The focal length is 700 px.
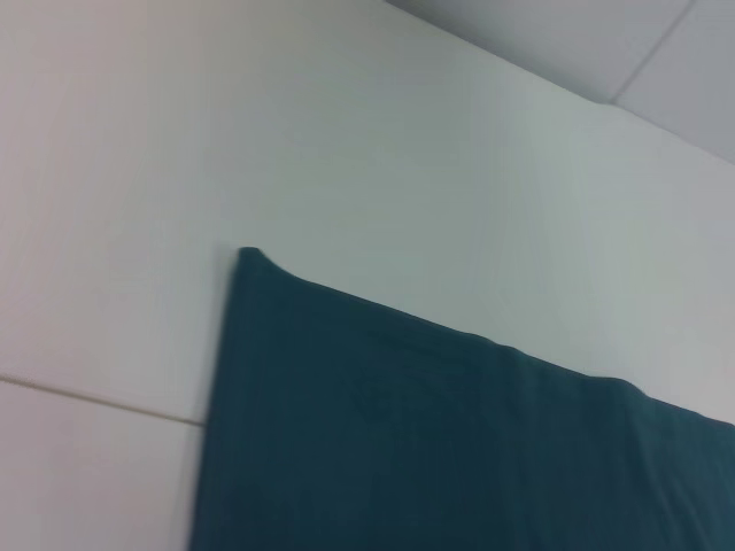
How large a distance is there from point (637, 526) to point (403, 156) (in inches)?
12.26

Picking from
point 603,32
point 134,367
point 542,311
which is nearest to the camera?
point 134,367

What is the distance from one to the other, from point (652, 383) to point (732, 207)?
16.88 inches

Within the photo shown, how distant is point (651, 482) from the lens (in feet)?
1.399

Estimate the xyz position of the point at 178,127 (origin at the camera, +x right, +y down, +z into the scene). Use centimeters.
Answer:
(-11.6, -9.7, 44.9)

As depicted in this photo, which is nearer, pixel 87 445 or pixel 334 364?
pixel 87 445

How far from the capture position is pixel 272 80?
54.2cm

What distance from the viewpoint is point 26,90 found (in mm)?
408

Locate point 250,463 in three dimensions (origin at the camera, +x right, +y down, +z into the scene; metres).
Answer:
(-0.048, 0.081, 0.311)

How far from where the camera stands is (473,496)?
1.174 feet

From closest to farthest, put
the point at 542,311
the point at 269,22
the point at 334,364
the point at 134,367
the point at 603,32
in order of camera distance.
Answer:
the point at 134,367 < the point at 334,364 < the point at 542,311 < the point at 269,22 < the point at 603,32

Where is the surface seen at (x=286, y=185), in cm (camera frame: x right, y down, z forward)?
(-4.9, -6.3, 46.2)

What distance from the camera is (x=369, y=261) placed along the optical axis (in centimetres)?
44.8

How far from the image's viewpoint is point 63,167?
380 millimetres

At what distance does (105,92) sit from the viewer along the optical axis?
0.438 meters

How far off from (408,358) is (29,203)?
0.710 ft

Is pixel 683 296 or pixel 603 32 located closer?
pixel 683 296

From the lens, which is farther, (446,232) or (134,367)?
(446,232)

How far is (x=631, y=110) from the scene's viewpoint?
88.8 cm

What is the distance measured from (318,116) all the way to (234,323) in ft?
0.771

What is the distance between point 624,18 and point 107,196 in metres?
0.659

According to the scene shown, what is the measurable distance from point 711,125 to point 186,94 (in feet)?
2.341

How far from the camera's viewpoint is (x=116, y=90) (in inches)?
17.54
